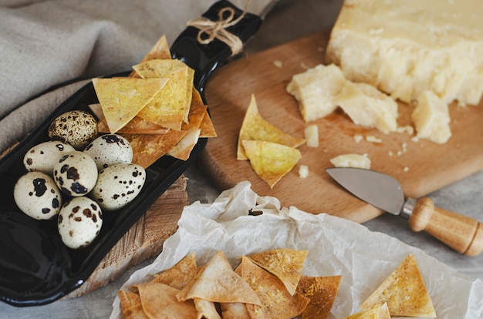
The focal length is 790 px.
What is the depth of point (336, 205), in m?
0.540
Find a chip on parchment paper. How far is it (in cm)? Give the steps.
Pixel: (219, 283)
Opposite edges: (191, 280), (256, 293)
Size in pixels = sqrt((256 - 191)^2 + (293 - 280)^2) = 66 px
Actual size: about 3.9 cm
Distance from the camera = focal length * actual size / size in pixels = 790 * 3.9 / 66 = 46.7 cm
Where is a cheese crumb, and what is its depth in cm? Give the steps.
Pixel: (352, 161)
Opposite edges: (330, 160), (369, 162)
Size in pixels = sqrt((369 - 330)^2 + (162 - 160)^2) = 39 px
Actual size: about 2.8 cm
Distance from the camera = focal length * actual size / size in pixels = 790 * 2.8 / 39 = 56.7 cm
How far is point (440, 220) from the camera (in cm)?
53.0
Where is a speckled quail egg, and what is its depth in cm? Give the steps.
Pixel: (118, 186)
Opposite edges: (96, 201), (143, 168)
Size in pixels = sqrt((143 - 96)^2 + (201 - 168)^2) = 57 px
Actual size: about 3.4 cm
Distance from the camera = focal length * actual size / size in pixels = 790 * 3.4 / 57 = 47.1 cm
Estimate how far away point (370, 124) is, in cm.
60.5
